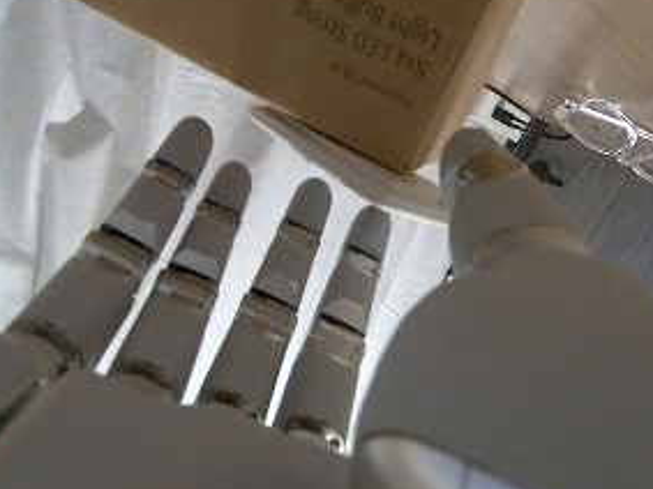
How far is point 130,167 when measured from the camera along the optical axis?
0.605 m

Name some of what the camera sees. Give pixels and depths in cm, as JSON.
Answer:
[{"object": "calculator", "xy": [365, 171], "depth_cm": 16.0}]

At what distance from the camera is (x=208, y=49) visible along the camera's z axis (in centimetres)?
18.0

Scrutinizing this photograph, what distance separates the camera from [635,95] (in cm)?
36.5

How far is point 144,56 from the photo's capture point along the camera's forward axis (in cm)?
57.0

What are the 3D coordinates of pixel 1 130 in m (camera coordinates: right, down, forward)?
(-0.338, -0.108, 0.518)

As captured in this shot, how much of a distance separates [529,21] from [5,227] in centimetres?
55.1

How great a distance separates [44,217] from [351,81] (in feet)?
1.691

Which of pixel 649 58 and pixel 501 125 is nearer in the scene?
pixel 649 58

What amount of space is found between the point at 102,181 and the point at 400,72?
1.670 ft

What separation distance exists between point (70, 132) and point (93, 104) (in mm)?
38

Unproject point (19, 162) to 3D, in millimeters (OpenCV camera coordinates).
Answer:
(-329, -80, 534)

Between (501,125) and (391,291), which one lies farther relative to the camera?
(391,291)

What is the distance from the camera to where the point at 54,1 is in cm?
49.3

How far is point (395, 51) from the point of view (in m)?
0.163

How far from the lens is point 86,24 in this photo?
524mm

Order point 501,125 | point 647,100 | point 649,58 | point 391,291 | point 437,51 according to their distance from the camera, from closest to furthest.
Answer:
1. point 437,51
2. point 649,58
3. point 647,100
4. point 501,125
5. point 391,291

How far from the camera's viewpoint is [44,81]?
0.513 m
